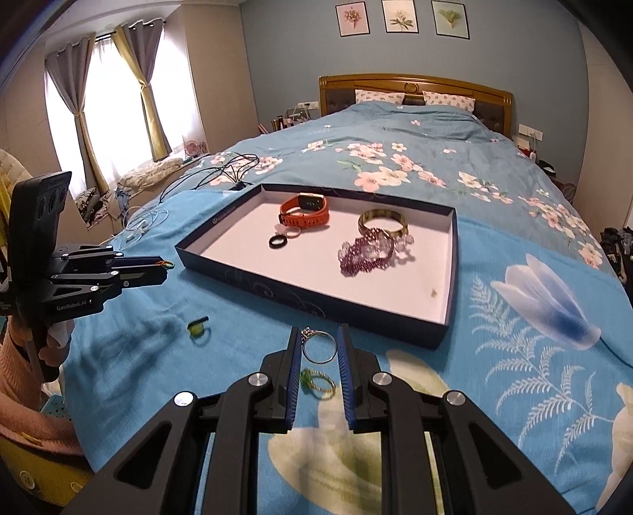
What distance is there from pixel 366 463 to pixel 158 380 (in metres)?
0.178

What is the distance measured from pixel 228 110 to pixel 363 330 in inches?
112.86

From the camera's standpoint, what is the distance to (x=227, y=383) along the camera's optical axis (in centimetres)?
16.3

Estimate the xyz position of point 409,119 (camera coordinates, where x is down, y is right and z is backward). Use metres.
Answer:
(-1.105, 0.652, -1.387)

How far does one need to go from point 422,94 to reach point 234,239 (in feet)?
6.919

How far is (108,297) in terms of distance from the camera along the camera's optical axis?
0.457 ft

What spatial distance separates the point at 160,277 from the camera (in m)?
0.182

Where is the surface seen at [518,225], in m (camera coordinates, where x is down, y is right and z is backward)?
(-0.113, 0.462, -0.408)

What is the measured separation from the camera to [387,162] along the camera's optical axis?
0.630 meters

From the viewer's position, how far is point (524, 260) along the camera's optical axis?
216mm

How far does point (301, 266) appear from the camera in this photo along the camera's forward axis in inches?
9.98

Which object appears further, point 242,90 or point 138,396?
point 242,90

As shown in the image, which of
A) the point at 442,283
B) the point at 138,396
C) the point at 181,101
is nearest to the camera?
the point at 138,396

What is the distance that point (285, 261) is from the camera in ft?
0.862

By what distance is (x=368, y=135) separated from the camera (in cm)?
85.8

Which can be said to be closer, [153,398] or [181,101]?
[153,398]

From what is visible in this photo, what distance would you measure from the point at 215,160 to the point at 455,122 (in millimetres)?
1552
